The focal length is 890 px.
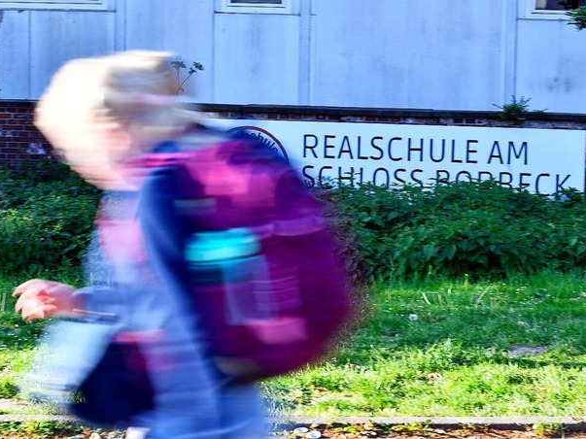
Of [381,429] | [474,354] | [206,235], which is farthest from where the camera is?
[474,354]

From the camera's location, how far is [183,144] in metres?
2.16

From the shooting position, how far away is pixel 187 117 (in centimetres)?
227

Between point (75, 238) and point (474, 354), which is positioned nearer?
point (474, 354)

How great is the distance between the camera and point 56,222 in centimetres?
855

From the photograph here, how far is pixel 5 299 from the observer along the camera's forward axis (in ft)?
23.4

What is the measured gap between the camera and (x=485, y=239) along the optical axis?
8.22 m

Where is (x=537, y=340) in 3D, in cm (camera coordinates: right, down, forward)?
(173, 86, 625)

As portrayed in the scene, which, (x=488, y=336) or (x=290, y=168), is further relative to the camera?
(x=488, y=336)

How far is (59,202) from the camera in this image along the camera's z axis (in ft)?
29.5

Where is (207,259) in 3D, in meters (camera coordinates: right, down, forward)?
(-0.20, 0.09, 2.05)

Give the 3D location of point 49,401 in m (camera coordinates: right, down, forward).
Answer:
(-0.63, 0.47, 2.29)

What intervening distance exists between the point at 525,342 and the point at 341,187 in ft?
13.0

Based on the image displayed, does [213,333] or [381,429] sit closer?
[213,333]

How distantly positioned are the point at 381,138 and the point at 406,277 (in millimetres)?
2733

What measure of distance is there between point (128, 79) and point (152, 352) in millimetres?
676

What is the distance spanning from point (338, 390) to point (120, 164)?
139 inches

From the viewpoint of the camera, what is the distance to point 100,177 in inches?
89.7

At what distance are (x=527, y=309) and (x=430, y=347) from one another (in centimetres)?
131

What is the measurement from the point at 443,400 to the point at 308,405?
81 centimetres

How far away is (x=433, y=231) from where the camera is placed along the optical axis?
8.36m

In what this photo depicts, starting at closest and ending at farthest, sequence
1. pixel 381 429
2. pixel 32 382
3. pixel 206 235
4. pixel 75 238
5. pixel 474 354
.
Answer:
pixel 206 235 → pixel 32 382 → pixel 381 429 → pixel 474 354 → pixel 75 238

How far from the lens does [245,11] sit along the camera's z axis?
39.2 feet
